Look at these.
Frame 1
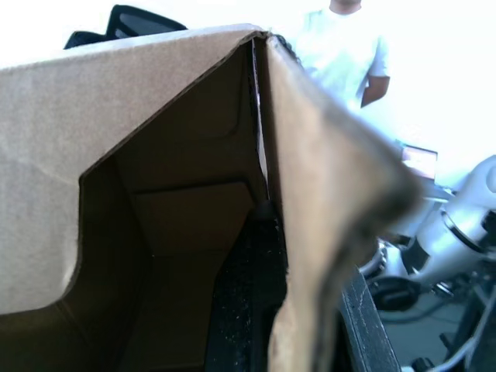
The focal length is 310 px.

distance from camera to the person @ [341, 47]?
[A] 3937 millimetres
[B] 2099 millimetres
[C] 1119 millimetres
C

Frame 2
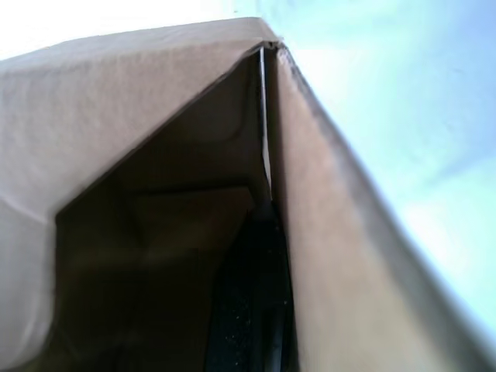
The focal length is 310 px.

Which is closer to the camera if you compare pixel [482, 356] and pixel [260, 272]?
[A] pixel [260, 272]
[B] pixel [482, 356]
B

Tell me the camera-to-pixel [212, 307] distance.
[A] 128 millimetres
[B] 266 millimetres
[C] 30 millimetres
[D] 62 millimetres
D

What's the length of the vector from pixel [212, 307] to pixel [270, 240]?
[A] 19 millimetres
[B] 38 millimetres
A

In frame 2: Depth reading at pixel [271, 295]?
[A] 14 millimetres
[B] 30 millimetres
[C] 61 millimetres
C

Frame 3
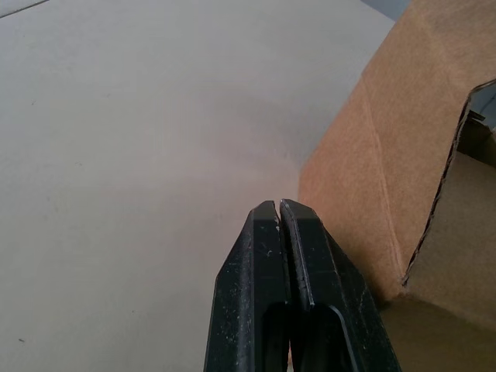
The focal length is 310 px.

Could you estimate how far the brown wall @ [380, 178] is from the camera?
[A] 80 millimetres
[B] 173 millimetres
A

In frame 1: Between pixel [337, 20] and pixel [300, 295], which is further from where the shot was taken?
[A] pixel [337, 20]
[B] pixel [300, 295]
A

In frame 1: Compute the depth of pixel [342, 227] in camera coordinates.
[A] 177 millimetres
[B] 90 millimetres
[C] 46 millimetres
C

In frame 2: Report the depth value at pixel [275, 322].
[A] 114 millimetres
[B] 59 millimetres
B

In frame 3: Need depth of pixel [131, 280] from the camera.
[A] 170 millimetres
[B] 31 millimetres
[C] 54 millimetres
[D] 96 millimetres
D

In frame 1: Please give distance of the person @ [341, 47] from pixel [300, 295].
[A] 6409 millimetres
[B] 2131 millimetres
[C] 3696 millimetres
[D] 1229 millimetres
D

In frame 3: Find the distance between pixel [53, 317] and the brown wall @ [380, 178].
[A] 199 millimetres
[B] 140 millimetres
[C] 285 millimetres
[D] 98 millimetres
D

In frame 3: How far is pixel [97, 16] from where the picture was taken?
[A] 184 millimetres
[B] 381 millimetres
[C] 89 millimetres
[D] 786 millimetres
A

